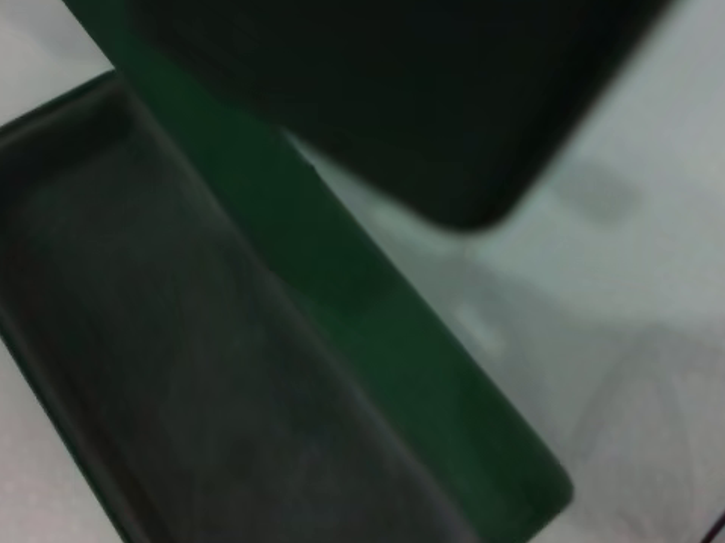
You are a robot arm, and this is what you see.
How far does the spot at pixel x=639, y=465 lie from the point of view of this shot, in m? approx. 0.203 m
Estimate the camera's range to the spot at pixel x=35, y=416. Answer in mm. approx. 205 mm
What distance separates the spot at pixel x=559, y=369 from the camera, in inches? approx. 8.3 in
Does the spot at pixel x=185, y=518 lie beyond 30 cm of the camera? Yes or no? no
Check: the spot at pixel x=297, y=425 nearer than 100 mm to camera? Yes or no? no
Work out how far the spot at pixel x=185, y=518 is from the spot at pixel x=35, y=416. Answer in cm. approx. 4.1 cm
